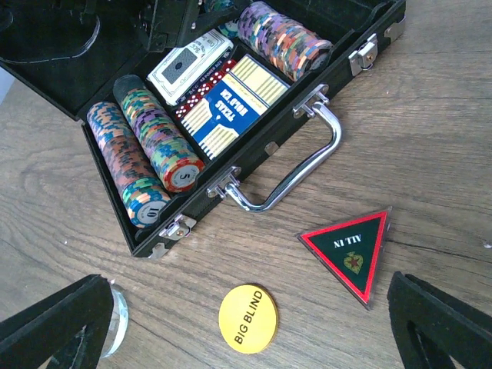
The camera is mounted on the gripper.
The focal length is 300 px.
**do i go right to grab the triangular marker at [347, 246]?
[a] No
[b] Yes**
b

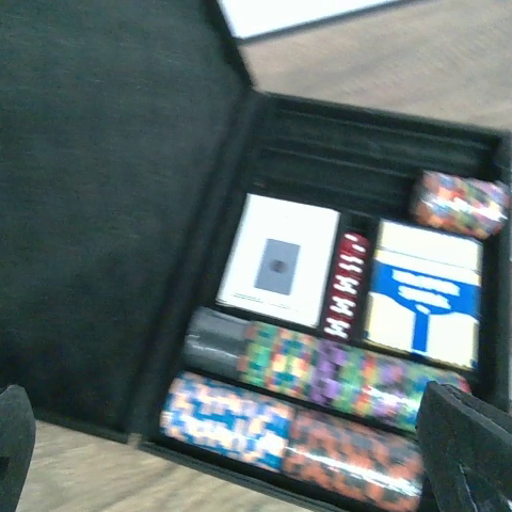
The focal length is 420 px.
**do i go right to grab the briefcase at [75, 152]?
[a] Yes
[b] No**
b

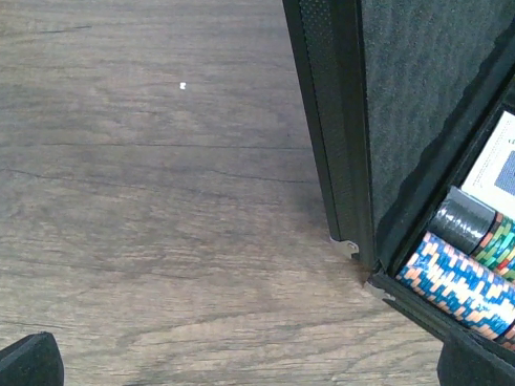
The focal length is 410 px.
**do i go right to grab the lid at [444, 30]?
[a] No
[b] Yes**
b

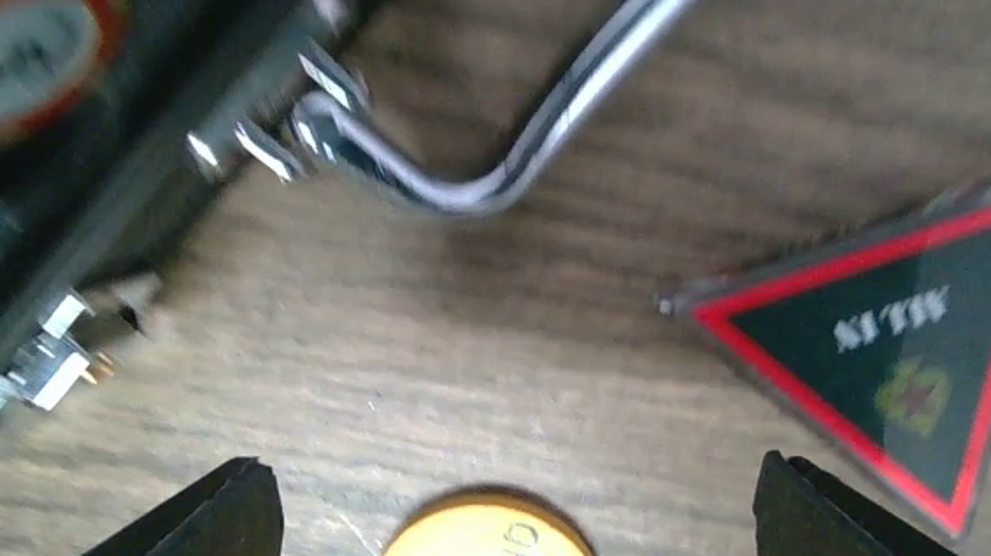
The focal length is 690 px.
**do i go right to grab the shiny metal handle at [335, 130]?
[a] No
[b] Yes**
a

